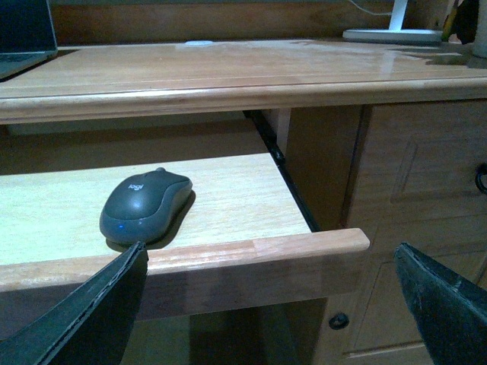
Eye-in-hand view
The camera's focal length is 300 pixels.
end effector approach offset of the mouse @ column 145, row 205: 105 mm
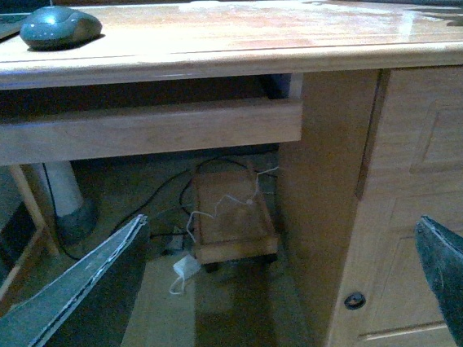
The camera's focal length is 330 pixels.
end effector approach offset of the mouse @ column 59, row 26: 268 mm
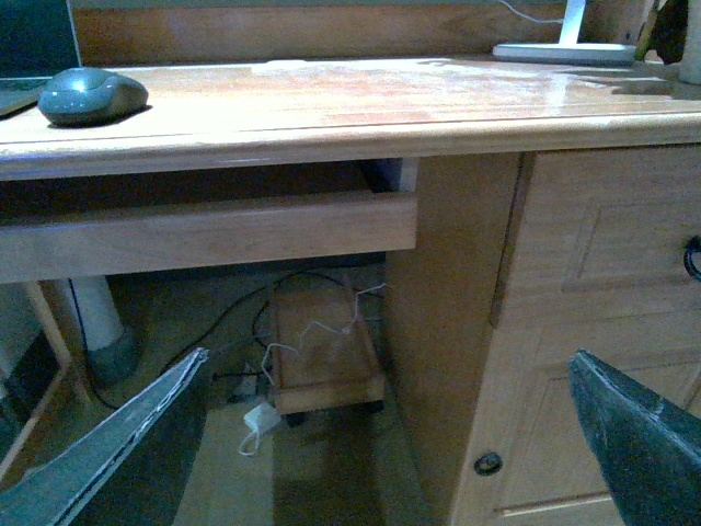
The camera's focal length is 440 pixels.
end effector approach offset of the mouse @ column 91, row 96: 266 mm
